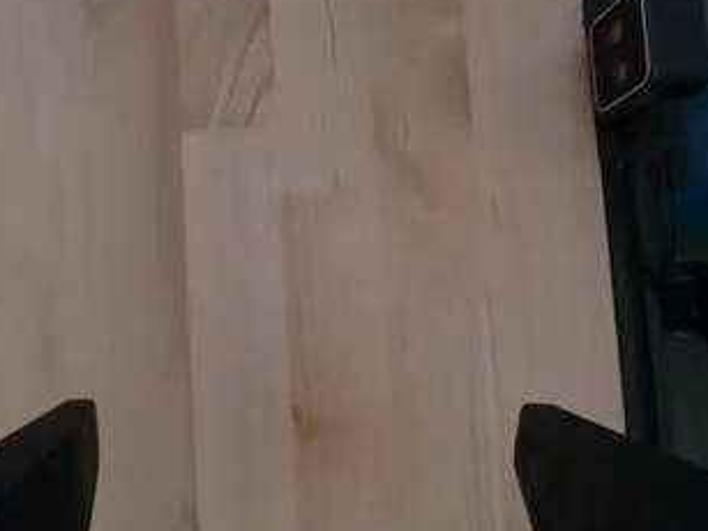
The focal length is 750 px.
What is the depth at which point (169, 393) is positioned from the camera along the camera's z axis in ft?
1.111

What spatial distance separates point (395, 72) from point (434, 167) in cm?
5.0

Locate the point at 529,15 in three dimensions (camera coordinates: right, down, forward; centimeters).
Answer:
(8.3, -12.0, 38.3)

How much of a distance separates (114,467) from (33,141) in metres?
0.162

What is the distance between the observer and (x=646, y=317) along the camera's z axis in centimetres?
36.4

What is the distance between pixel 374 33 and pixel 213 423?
20.3cm

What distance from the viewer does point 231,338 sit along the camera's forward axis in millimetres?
345

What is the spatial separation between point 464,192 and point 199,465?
178 mm

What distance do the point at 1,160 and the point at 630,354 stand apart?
312mm

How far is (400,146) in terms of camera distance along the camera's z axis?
367mm

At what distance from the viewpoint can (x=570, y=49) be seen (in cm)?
38.2

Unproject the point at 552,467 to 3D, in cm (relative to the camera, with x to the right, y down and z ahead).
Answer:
(2.5, 2.6, 9.8)

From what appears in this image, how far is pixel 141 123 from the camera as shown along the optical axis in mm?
357

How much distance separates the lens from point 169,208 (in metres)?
0.352

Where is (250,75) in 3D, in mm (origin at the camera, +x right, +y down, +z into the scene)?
(-51, -92, 366)

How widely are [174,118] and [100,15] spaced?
0.066 m

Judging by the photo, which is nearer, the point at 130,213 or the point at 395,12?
the point at 130,213

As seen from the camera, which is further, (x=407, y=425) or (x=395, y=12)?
(x=395, y=12)

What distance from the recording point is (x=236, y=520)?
1.090 ft

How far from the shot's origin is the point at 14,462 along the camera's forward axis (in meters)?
0.076

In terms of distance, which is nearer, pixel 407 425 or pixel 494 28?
pixel 407 425
